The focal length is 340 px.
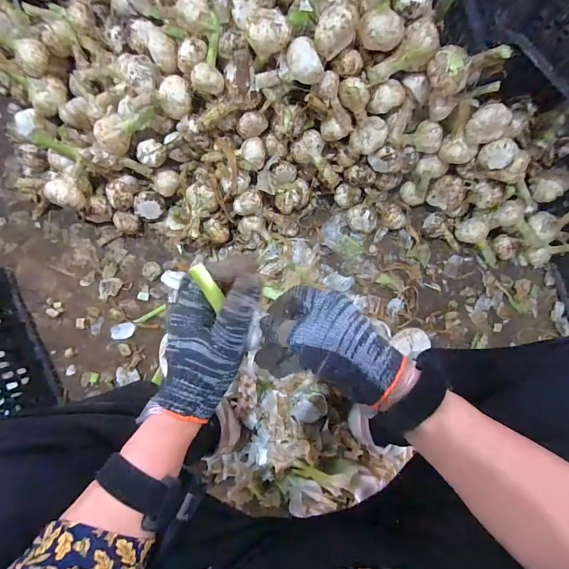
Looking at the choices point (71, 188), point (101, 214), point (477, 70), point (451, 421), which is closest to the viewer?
point (451, 421)

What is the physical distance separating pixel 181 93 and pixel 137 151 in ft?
0.409

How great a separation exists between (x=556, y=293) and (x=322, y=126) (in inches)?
23.39

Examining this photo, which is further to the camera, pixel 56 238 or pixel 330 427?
pixel 56 238

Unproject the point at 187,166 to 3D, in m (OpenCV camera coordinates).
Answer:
(-0.167, -0.204, 0.578)

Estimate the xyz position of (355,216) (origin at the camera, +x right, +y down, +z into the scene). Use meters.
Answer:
(0.133, -0.128, 0.628)

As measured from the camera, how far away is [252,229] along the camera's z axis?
0.607 m

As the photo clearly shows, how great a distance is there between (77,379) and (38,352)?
3.26 inches

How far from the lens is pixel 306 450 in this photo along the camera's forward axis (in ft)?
1.782

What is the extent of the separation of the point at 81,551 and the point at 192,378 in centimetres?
12.6

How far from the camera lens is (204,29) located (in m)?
0.483

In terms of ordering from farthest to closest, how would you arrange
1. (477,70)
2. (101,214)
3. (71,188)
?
(101,214) > (71,188) > (477,70)

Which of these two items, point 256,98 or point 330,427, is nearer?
point 256,98

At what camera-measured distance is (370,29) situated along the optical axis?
468mm

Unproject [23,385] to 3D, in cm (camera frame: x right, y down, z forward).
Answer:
(-43.5, 16.8, 56.0)

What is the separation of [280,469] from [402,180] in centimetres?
57.2

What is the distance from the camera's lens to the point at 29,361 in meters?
0.587

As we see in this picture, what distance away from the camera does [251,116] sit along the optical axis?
0.530 metres

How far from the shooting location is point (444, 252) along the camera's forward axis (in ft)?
2.242

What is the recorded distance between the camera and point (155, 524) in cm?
25.0

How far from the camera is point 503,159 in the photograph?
548 millimetres

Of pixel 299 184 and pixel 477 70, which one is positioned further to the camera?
pixel 299 184

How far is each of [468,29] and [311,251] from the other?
1.304ft
